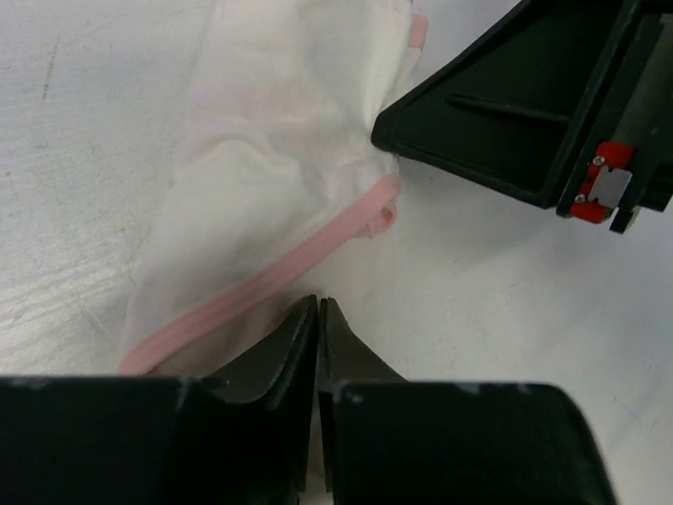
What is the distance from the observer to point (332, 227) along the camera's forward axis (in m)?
0.16

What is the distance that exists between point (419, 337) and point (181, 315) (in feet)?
0.31

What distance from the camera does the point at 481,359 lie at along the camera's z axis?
18.7 centimetres

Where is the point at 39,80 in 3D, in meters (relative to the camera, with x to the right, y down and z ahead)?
(-0.092, -0.055, 0.127)

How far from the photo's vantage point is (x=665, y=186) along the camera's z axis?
3.71 inches

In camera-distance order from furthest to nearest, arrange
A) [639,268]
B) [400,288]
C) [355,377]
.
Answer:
[639,268]
[400,288]
[355,377]

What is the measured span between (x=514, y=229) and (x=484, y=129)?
3.56 inches

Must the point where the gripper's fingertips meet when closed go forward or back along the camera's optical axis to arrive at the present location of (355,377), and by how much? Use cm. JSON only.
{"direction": "back", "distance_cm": 7.2}

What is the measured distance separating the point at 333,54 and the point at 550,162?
3.97 inches

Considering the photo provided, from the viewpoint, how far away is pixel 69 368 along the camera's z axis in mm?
120

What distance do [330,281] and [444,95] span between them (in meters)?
0.08

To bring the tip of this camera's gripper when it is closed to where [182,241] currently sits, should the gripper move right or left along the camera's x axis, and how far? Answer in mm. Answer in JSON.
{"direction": "left", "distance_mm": 45}

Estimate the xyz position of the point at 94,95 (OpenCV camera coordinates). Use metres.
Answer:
(-0.078, -0.053, 0.134)

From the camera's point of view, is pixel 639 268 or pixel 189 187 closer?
pixel 189 187

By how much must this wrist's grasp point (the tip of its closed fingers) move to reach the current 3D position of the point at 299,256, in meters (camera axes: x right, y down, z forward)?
(-0.008, -0.018, 0.006)

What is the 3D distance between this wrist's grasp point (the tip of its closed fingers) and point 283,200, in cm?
4.0

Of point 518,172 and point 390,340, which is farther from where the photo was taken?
point 390,340

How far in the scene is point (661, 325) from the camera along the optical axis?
254 mm

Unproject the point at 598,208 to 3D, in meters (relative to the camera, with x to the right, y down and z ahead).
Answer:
(0.066, -0.012, 0.102)

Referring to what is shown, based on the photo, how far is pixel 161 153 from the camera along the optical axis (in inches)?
5.51

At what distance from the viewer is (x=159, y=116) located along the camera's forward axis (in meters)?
0.14

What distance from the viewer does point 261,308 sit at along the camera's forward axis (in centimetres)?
14.9

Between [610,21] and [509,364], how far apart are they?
0.468ft

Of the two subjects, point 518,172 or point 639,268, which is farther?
point 639,268

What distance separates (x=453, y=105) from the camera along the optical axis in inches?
5.60

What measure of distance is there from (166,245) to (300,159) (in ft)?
0.19

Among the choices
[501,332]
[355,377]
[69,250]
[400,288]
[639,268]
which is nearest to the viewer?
[355,377]
